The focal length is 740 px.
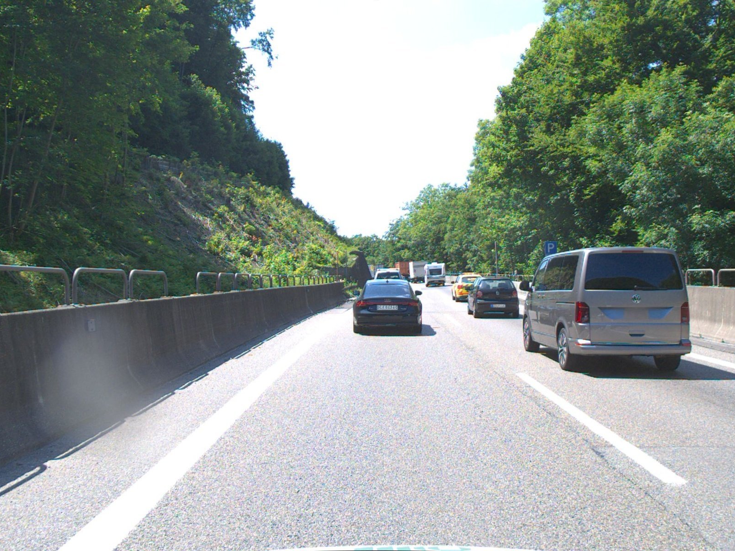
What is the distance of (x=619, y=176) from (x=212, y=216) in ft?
122

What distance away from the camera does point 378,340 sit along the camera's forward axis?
1832 cm

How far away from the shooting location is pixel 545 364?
13.0 meters

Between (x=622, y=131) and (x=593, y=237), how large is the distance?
11887 mm

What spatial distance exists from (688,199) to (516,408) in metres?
28.2

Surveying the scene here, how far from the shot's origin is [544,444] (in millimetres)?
6875

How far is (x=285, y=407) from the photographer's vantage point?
28.7 ft

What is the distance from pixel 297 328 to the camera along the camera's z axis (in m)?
22.2

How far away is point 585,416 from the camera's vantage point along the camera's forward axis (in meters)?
8.19

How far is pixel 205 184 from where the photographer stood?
70534 millimetres

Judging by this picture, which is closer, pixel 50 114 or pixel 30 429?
pixel 30 429

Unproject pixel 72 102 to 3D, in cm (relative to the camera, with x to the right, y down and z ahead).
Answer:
(-1659, -931, 4185)

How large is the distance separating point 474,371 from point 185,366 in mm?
4605

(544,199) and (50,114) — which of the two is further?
(544,199)

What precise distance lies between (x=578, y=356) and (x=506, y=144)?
40.4m

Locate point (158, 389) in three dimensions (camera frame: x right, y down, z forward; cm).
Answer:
(-279, 144, 991)

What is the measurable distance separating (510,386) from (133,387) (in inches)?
198

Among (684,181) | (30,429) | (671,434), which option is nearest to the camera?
(30,429)

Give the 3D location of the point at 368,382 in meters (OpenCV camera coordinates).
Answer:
(0.02, 1.51, 10.98)

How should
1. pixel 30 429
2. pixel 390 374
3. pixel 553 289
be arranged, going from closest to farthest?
1. pixel 30 429
2. pixel 390 374
3. pixel 553 289

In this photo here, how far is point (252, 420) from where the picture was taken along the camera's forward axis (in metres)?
7.97

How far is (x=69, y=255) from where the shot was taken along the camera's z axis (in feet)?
125

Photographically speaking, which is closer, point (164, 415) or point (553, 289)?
point (164, 415)
